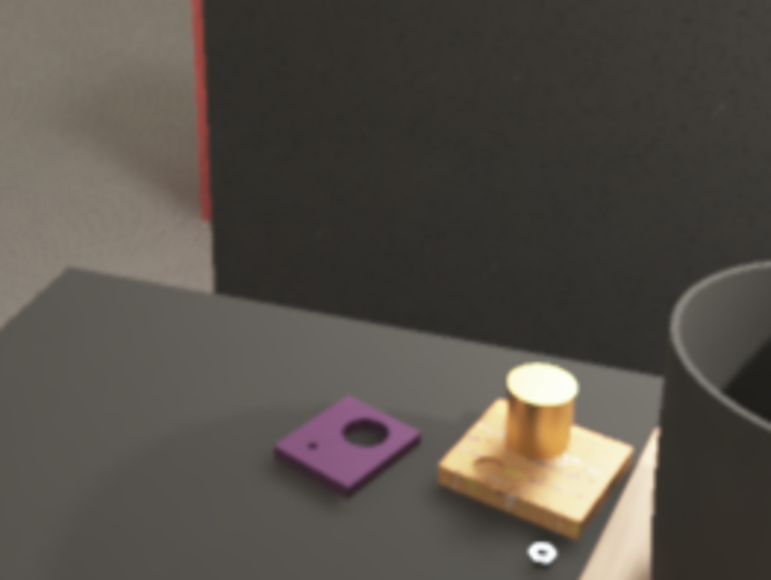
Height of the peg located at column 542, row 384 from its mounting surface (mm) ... 43 millimeters
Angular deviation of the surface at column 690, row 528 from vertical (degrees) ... 3°
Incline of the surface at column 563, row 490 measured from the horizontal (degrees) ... 0°
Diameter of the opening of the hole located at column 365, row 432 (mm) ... 32 millimeters
